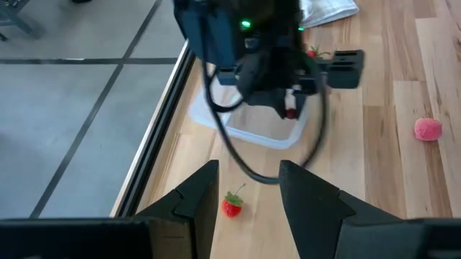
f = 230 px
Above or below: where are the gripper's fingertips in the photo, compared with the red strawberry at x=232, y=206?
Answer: above
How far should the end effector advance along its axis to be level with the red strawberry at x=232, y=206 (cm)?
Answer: about 16.5 cm
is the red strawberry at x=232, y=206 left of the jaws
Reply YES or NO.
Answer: YES
